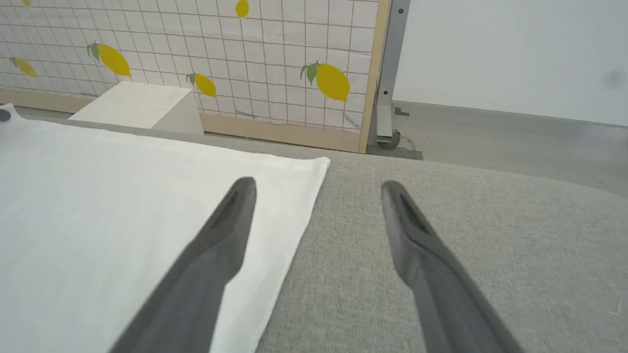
160 centimetres — is the point at (47, 59) closer than that to the camera?

Yes

What depth does the camera see the point at (83, 210) at? Round it. Say it as you would aloud.

Twenty-one centimetres

Compared to the point at (127, 189), how much farther from the lens is the point at (289, 32)? Round it. Say it as you would aloud.

Forty centimetres

